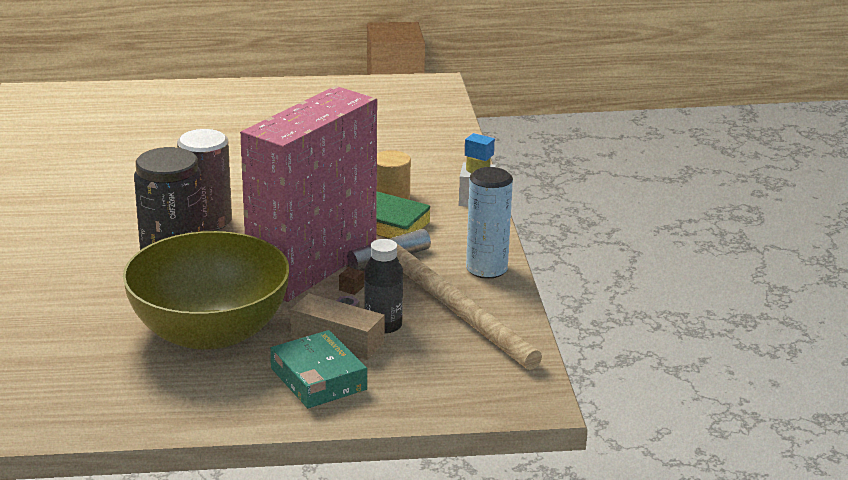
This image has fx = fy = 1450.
1. Estimate how far from the lens the can @ (212, 174) is. Answer in m. Digits only.
1.87
2. Check which of the block @ (479, 147) and pixel (762, 446) is farther from the camera.
pixel (762, 446)
3. checking depth order, pixel (833, 206) or pixel (331, 264) nearer the camera?
pixel (331, 264)
4. What's the as-the-crow-flies distance from the can @ (212, 174) to the hammer @ (451, 296)? Answer in m. Digits only.
0.37
5. how far away is the hammer @ (451, 296) from the camera in this shot
Answer in m. Digits only.
1.74
6. Which of the two, pixel (106, 259) or pixel (317, 405), is further from the camera?
pixel (106, 259)
